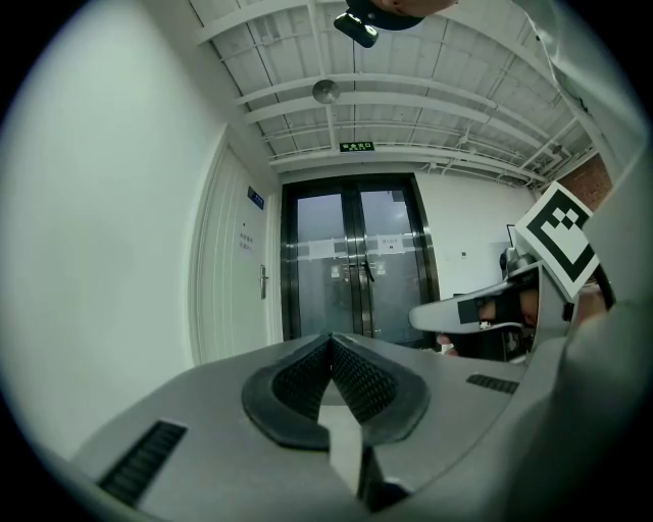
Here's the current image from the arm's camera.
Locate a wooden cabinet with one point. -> The camera can't see the wooden cabinet from here.
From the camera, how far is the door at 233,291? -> The camera is 102 centimetres from the door at 233,291.
